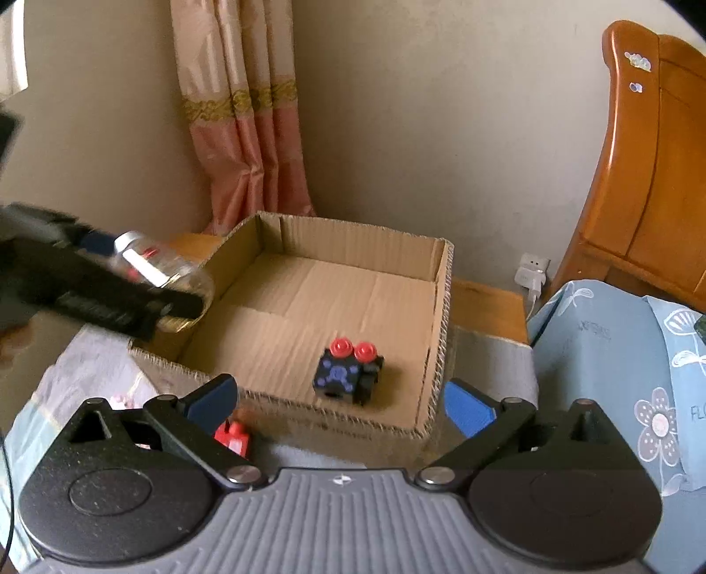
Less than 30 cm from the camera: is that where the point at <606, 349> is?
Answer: No.
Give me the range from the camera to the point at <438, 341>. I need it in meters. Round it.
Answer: Estimated at 0.25 m.
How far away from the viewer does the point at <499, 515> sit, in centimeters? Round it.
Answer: Roughly 4 cm.
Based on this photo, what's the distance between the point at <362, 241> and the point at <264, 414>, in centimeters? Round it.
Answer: Best guess: 25 cm.
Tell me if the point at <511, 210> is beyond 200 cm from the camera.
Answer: No.
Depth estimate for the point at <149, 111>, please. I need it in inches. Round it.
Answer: 20 in or so.
